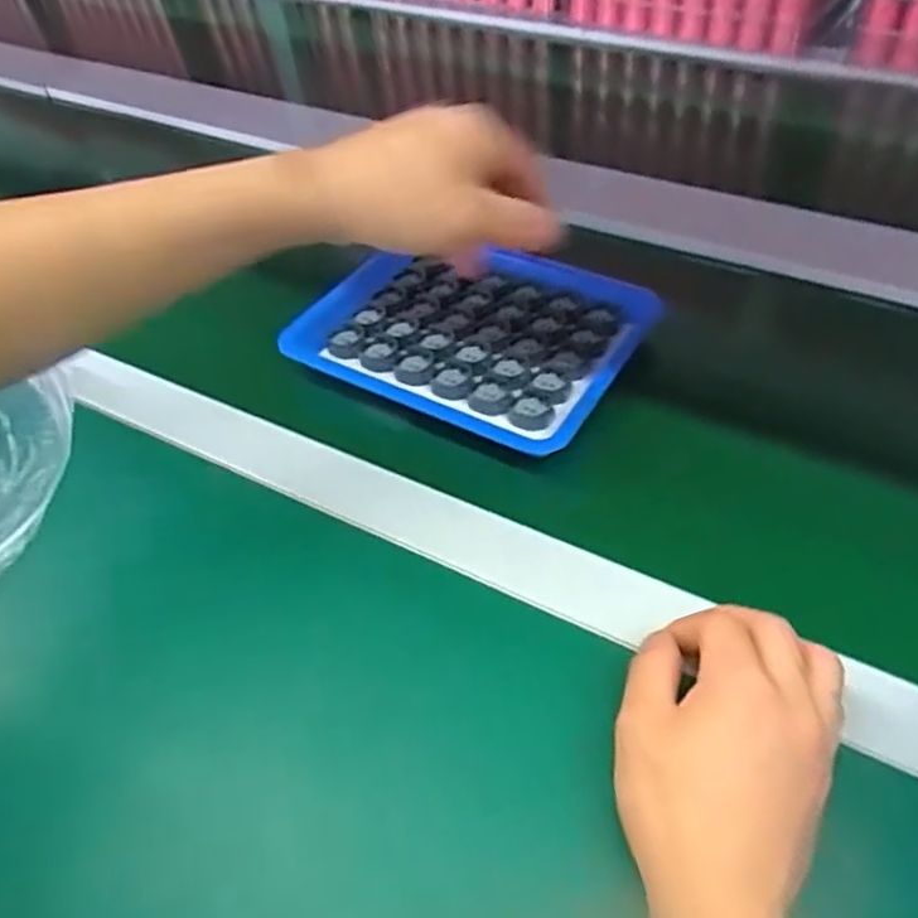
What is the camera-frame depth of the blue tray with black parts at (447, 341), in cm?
53.3
